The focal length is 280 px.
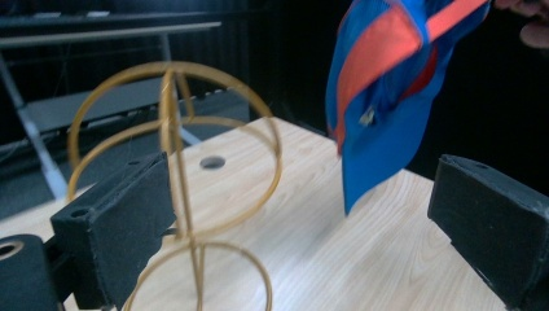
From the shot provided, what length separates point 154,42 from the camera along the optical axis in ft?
5.99

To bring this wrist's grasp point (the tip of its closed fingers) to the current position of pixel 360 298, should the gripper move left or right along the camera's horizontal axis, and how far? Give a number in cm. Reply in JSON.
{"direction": "right", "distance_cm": 8.9}

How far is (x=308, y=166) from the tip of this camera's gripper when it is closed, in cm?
44.9

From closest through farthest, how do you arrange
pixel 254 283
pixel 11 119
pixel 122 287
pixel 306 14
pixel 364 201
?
pixel 122 287 → pixel 254 283 → pixel 364 201 → pixel 306 14 → pixel 11 119

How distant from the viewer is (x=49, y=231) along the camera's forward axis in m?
0.40

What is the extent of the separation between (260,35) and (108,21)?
753 mm

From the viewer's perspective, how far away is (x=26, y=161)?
161.7 centimetres

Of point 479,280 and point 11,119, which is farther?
point 11,119

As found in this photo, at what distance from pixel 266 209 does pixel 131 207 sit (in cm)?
38.6

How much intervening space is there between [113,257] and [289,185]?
0.45 meters

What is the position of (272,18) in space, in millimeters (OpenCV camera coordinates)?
(-11, -712, 1455)

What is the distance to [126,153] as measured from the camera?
68.23 inches

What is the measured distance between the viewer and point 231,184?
0.50 m

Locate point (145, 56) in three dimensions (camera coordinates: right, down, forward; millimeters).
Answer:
(-838, -647, 1817)

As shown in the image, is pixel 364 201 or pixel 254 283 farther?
pixel 364 201

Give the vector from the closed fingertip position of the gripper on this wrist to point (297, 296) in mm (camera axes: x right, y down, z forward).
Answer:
(16, 154, 210)

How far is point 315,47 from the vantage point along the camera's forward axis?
4.811ft

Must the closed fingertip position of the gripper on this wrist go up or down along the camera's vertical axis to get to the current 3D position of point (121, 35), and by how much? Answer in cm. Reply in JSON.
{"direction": "up", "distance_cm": 44.3}

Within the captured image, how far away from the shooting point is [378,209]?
45.5cm

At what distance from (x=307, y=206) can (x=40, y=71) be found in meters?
1.72

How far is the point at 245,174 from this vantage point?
1.737 ft

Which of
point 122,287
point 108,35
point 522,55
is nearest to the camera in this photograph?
point 122,287

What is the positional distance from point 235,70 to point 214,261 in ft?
7.95

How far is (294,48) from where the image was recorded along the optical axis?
154.6 centimetres

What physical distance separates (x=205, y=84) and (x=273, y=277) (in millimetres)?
2400

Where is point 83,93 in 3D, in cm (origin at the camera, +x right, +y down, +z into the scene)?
(-102.5, -33.2, 149.5)

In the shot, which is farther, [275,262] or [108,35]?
[108,35]
